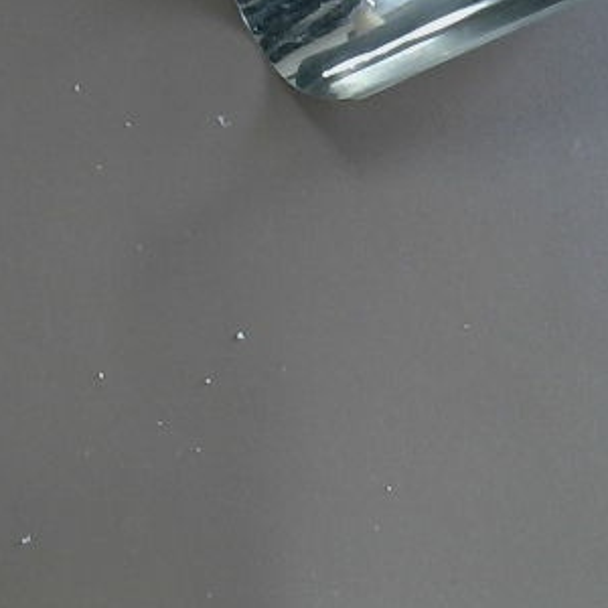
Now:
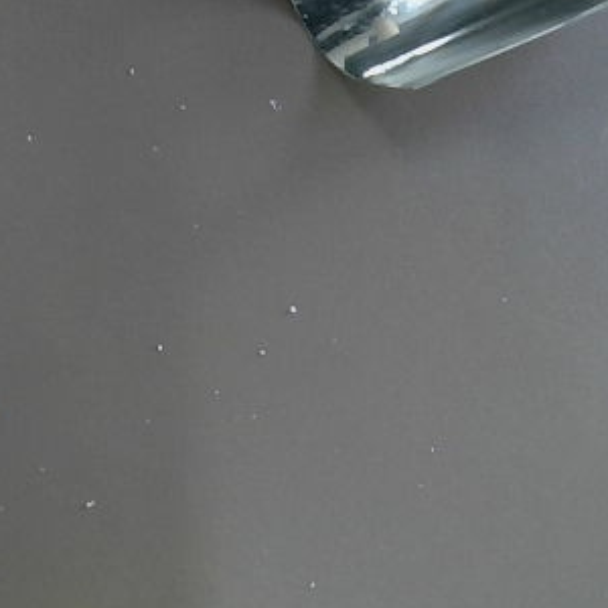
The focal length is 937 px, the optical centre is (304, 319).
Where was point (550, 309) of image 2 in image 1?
[517, 337]
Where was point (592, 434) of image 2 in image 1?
[566, 475]
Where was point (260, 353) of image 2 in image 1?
[205, 382]
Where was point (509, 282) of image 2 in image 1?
[473, 308]
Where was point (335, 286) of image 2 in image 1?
[285, 311]
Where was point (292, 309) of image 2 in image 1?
[240, 335]
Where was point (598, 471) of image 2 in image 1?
[573, 516]
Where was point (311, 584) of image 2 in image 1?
out of view
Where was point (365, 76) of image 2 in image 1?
[322, 84]
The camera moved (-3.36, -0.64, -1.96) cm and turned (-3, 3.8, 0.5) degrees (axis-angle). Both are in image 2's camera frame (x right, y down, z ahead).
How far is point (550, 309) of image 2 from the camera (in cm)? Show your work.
In image 1: (517, 337)
Lens distortion: small
With the camera's turn undone = (517, 337) rotated by (3, -3.8, -0.5) degrees = (453, 286)
Parallax in x = 453 - 550 = -97 px
Pixels from centre = 453 - 304 = 149 px
Depth = (focal length * move right - pixels from centre * move ahead) / parallax = (937 * (-3.36) - 149 * (-1.96)) / (-97) = (-3148.32 - (-292.04)) / (-97) = -2856.28 / (-97) = 29.4 cm
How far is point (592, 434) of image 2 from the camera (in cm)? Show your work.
In image 1: (566, 475)
Lens distortion: small
With the camera's turn undone = (566, 475) rotated by (3, -3.8, -0.5) degrees = (500, 421)
Parallax in x = 500 - 592 = -92 px
Pixels from centre = 500 - 304 = 196 px
Depth = (focal length * move right - pixels from centre * move ahead) / parallax = (937 * (-3.36) - 196 * (-1.96)) / (-92) = (-3148.32 - (-384.16)) / (-92) = -2764.16 / (-92) = 30.0 cm
